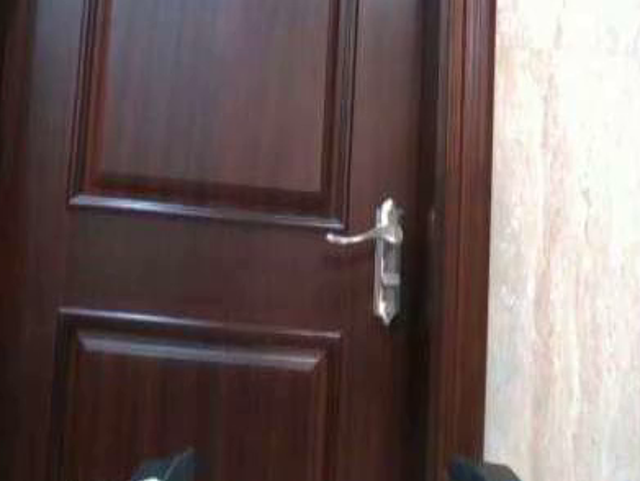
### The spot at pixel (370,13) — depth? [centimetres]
roughly 91.4 cm

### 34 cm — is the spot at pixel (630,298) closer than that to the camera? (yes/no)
no

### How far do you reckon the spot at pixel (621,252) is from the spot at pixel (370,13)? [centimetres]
roughly 48.2 cm

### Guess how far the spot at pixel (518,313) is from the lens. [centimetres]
roughly 77.2 cm

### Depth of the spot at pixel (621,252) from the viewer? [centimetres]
roughly 79.5 cm

